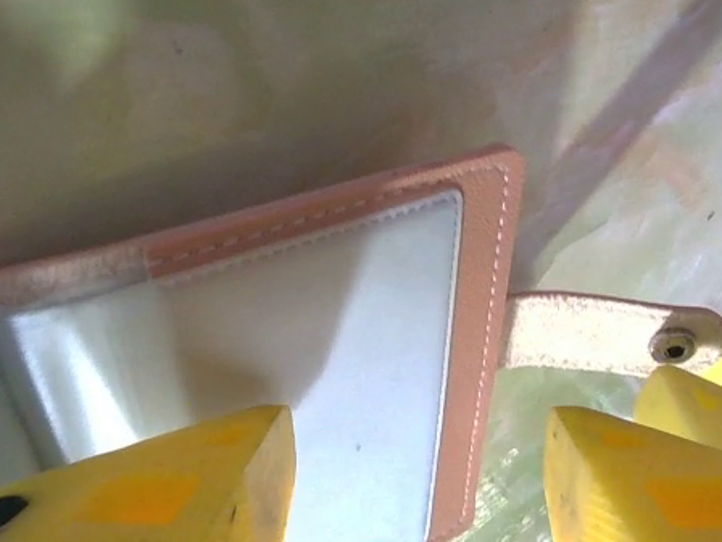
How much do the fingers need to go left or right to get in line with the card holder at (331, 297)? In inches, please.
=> left: 0.5 in
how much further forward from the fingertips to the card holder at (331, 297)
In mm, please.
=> 6 mm
